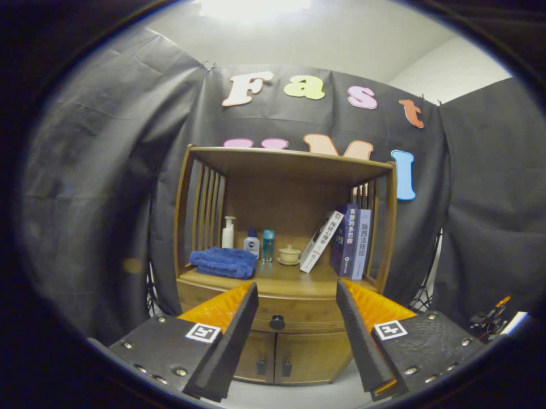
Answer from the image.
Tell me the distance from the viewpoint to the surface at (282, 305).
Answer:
Somewhere near 37.7 cm.
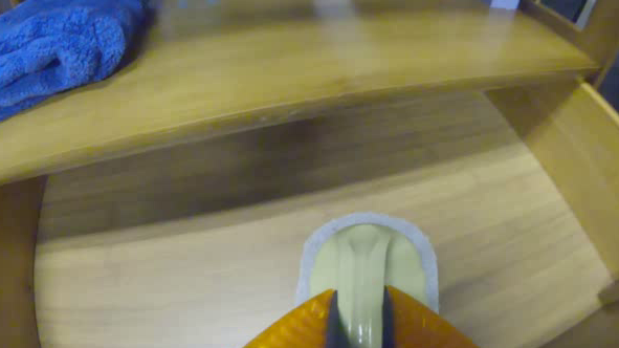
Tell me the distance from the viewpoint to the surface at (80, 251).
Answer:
Somewhere near 23.6 cm.
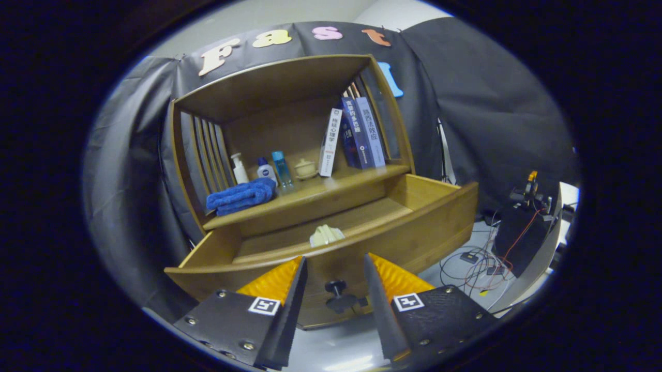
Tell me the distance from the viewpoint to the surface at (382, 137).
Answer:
Somewhere near 46.1 cm.
